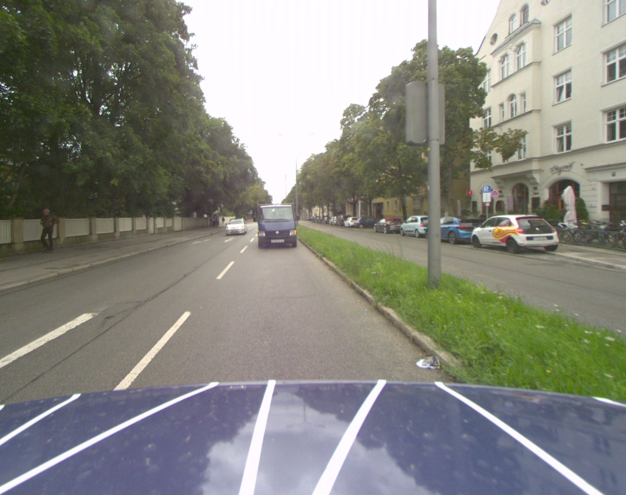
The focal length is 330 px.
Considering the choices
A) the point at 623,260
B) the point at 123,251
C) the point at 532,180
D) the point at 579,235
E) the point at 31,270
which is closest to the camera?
the point at 31,270

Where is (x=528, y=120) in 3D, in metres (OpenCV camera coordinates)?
(15.84, -9.66, 25.93)

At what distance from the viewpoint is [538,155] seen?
25.6 m

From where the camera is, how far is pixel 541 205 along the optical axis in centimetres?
2328

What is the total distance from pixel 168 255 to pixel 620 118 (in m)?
27.9

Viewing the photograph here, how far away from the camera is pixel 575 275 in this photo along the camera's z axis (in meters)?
10.1

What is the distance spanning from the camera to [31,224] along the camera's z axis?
12.6 metres

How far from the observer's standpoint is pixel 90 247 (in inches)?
639

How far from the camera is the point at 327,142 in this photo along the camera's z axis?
158 feet

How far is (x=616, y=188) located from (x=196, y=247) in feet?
83.4

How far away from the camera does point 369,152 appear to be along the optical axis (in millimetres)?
31410

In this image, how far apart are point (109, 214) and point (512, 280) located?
814 inches

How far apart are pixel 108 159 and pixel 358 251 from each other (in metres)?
9.53

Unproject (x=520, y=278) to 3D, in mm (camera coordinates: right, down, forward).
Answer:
(5333, 751, 9458)

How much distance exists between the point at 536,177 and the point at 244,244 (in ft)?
72.3

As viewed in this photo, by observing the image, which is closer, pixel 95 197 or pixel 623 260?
pixel 623 260

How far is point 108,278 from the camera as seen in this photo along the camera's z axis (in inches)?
349

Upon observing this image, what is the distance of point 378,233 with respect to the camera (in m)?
30.1

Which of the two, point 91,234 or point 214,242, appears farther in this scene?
point 214,242

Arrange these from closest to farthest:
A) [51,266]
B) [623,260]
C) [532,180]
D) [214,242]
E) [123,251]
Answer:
[51,266] < [623,260] < [123,251] < [214,242] < [532,180]

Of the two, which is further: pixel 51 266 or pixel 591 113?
pixel 591 113

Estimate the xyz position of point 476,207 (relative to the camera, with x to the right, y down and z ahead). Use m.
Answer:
(14.97, -3.90, 32.68)

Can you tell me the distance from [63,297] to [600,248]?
1924 centimetres
